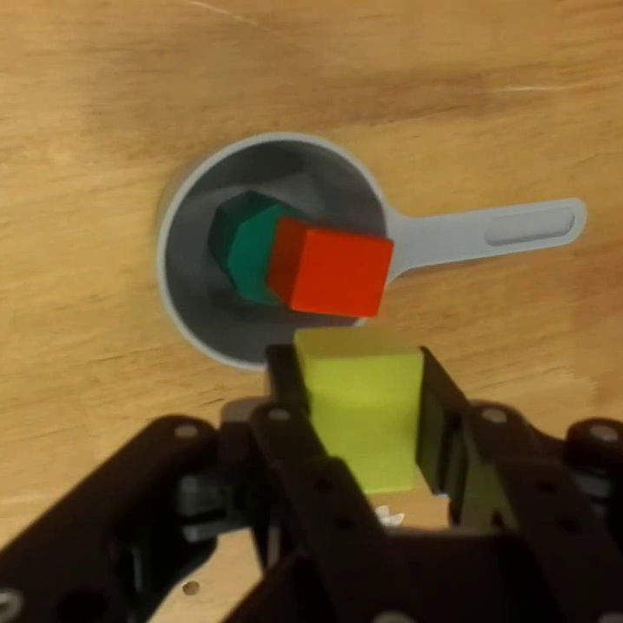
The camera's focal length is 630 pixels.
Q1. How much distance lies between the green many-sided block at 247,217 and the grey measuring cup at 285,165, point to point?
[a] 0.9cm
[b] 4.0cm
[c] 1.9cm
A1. b

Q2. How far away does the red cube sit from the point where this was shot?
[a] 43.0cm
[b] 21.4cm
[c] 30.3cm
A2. b

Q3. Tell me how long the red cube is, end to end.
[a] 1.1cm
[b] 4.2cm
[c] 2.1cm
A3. b

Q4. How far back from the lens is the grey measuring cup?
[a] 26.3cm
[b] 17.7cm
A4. a

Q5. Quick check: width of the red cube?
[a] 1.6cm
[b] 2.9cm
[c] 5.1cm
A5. b

